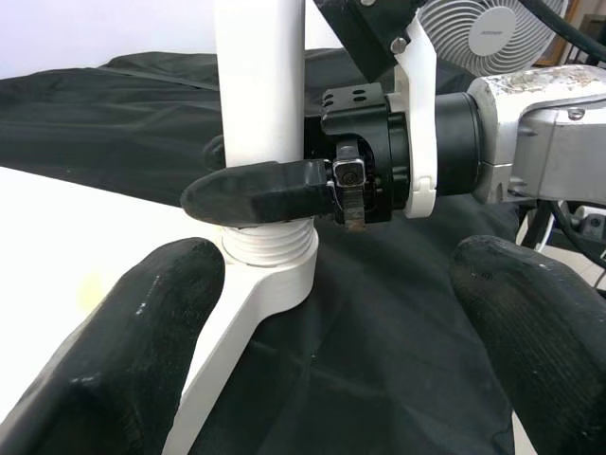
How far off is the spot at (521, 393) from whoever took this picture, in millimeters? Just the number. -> 70
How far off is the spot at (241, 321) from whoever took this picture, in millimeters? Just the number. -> 175
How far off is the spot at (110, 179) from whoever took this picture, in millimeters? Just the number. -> 304
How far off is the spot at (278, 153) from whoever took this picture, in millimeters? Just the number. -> 167
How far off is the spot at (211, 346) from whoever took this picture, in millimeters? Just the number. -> 154
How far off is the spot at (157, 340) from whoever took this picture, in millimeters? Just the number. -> 64
